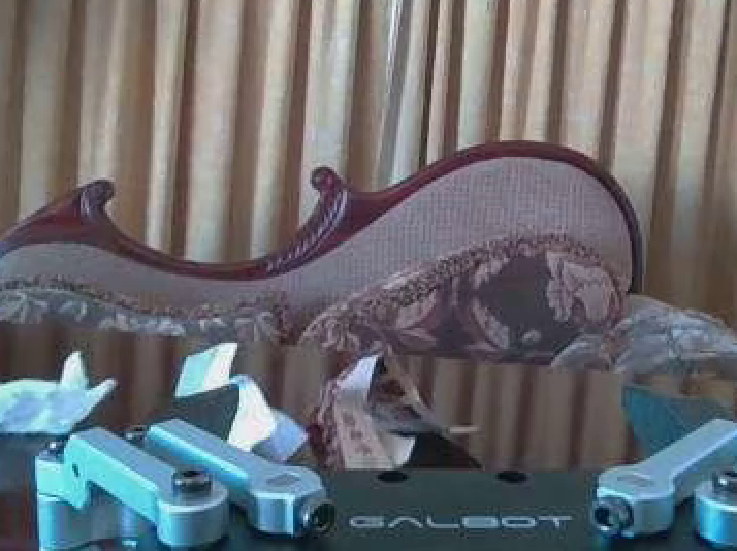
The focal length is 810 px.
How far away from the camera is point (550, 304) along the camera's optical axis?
1.72 m

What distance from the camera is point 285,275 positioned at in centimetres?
201.1

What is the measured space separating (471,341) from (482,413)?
3.531 ft

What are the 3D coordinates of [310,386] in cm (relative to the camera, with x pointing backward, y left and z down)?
(-69.9, 4.8, 9.4)

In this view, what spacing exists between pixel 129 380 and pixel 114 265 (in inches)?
54.00

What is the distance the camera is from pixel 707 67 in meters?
2.47

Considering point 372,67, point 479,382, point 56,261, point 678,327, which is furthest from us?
point 372,67

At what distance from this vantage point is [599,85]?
98.45 inches

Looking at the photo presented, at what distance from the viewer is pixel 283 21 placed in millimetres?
2439

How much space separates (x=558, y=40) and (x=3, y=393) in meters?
2.27

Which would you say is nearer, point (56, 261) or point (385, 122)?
point (56, 261)

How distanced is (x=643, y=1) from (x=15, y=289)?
6.495 feet

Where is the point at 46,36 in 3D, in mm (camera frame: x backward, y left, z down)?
(-2474, 995, -743)

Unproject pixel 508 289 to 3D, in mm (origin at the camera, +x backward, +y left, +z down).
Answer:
(-1737, -303, 29)

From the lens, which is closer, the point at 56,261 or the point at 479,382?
the point at 479,382

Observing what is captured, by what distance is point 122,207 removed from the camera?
8.296ft

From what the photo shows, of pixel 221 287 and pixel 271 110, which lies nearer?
pixel 221 287

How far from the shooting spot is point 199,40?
246.6 centimetres

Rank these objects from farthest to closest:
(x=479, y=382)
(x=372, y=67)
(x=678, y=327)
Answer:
1. (x=372, y=67)
2. (x=678, y=327)
3. (x=479, y=382)

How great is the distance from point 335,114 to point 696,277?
1.26m

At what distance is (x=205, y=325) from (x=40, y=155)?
1.11m

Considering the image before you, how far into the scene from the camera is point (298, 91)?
2.49 m

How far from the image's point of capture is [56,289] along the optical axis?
71.02 inches
